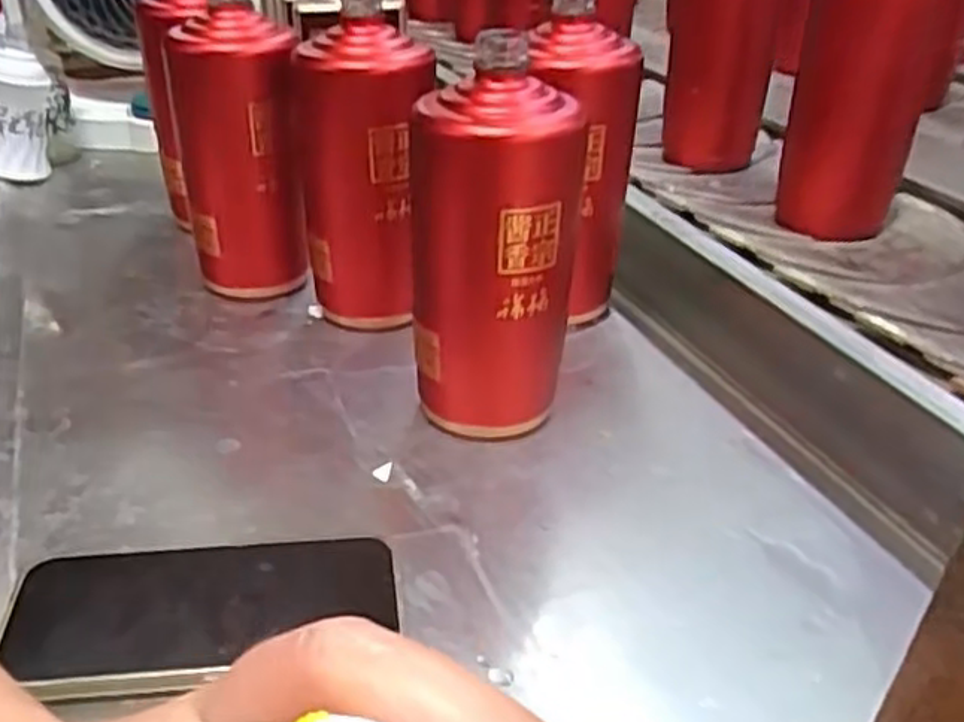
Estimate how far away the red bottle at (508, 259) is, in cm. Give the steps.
Endpoints: (498, 30), (498, 441)
Real span ≈ 21.2 cm
Apparent span = 441 - 30 = 411 px
Focal length ≈ 910 px
Depth = focal length · real span / apparent span = 910 · 21.2 / 411 = 46.9 cm
